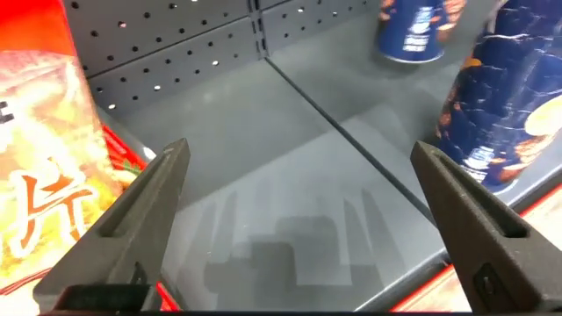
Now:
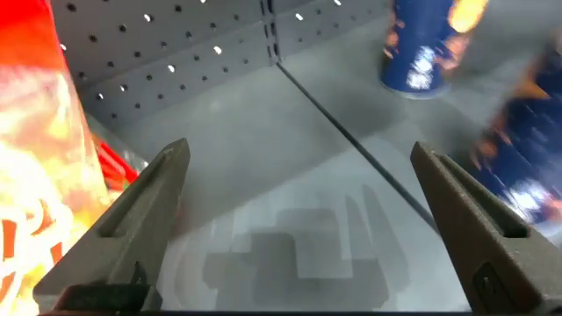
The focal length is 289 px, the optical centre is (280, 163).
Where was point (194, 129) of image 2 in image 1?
[188, 118]
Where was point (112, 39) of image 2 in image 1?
[112, 34]
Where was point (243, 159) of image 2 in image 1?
[234, 142]
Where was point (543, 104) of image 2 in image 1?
[483, 74]
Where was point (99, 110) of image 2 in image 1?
[101, 100]
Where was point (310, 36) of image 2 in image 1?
[295, 31]
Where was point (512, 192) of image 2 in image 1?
[469, 159]
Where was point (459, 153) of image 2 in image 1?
[430, 131]
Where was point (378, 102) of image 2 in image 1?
[357, 89]
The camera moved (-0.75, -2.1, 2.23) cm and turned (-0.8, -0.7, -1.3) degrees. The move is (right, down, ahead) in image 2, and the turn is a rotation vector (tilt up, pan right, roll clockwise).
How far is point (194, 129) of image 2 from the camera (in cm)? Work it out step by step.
Same point in image 1: (188, 118)
Lens distortion: small
With the camera's turn undone = (188, 118) rotated by (0.8, 0.7, 1.3) degrees = (193, 112)
Disparity in y = 112 - 129 = -17 px
Pixels from centre = 112 - 163 = -51 px
Depth = (focal length * move down - pixels from centre * move ahead) / disparity = (289 * (-2.1) - (-51) * 2.23) / (-17) = (-606.9 - (-113.73)) / (-17) = -493.17 / (-17) = 29.0 cm
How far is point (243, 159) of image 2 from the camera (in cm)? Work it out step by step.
Same point in image 1: (234, 142)
Lens distortion: small
With the camera's turn undone = (234, 142) rotated by (0.8, 0.7, 1.3) degrees = (238, 137)
Disparity in y = 137 - 159 = -22 px
Pixels from centre = 137 - 163 = -26 px
Depth = (focal length * move down - pixels from centre * move ahead) / disparity = (289 * (-2.1) - (-26) * 2.23) / (-22) = (-606.9 - (-57.98)) / (-22) = -548.92 / (-22) = 25.0 cm
